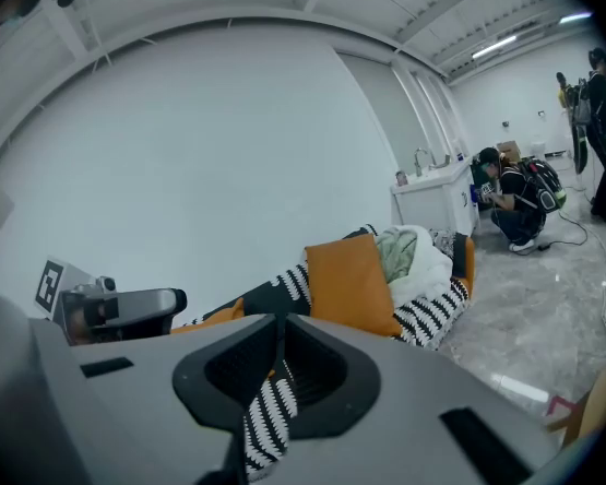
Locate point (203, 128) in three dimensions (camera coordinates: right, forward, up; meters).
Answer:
(-0.554, 0.718, 0.652)

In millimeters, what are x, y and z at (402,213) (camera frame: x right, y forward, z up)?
(883, 1353, 247)

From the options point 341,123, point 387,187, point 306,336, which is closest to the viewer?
point 306,336

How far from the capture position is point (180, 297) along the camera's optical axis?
143 millimetres

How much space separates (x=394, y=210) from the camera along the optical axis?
1.354 metres

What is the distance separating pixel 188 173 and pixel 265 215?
49.0cm

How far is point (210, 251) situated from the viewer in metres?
0.786

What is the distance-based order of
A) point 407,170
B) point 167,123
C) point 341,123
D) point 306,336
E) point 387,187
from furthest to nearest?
1. point 407,170
2. point 387,187
3. point 341,123
4. point 167,123
5. point 306,336

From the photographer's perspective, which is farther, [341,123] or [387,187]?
[387,187]

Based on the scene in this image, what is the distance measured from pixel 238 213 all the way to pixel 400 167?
1684mm

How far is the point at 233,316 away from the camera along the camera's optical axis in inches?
26.01

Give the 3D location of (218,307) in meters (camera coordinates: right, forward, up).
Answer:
(-0.456, 0.810, -0.365)

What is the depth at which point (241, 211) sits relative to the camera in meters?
0.844

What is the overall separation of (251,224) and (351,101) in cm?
135.5

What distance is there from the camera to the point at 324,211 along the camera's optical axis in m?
1.057

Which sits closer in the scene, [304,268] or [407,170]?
[304,268]

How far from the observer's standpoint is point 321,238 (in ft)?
3.463

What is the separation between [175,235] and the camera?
2.313 ft

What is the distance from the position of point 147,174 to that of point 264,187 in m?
0.664

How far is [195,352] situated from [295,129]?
3.902 ft

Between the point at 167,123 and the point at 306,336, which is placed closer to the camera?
the point at 306,336

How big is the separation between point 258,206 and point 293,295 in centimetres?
53.0

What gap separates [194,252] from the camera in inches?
29.65
